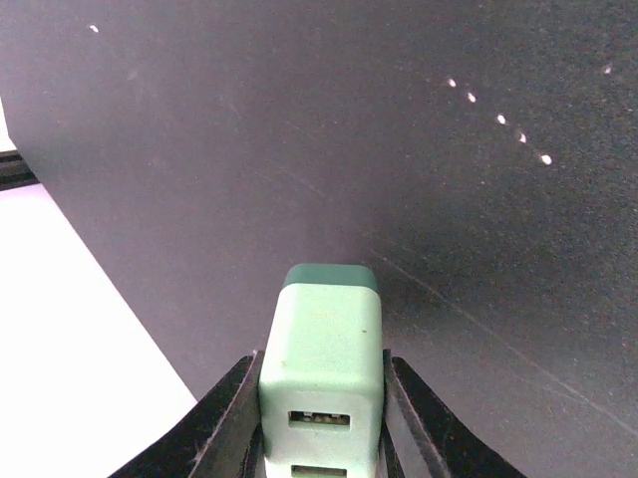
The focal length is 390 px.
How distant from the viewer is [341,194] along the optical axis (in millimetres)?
121

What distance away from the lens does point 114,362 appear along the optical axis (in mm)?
318

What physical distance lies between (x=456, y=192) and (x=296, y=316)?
49 mm

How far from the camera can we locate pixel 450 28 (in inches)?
3.32

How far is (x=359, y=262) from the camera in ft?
0.412

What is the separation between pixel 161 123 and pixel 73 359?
235 mm

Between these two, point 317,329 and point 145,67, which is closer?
point 317,329

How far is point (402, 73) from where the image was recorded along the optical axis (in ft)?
0.311

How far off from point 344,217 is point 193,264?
11.1 cm

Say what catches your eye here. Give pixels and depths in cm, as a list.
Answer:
- mint-green USB charger plug [321, 359]: 8.2 cm

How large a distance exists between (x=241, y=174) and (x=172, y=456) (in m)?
0.111

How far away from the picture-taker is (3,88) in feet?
1.096

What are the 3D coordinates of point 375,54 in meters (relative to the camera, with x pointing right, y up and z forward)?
(0.014, 0.047, 0.098)

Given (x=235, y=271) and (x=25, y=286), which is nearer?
(x=235, y=271)

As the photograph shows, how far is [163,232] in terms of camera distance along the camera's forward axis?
0.703 feet

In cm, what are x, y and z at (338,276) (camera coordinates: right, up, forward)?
(0.5, -0.9, 10.2)

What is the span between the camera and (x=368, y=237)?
12.0 centimetres

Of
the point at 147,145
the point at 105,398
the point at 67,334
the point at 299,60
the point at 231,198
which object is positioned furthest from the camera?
the point at 67,334
